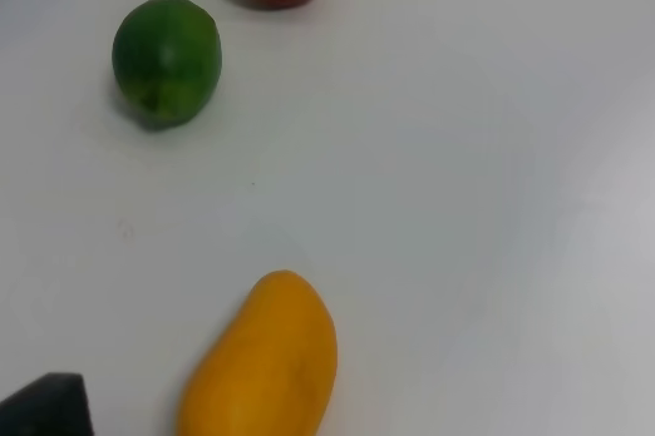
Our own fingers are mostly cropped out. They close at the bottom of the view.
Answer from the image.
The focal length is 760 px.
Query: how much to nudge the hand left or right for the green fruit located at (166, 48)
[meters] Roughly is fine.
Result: Left: 0.13 meters.
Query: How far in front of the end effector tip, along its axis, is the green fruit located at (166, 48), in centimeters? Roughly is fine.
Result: Approx. 36 centimeters.
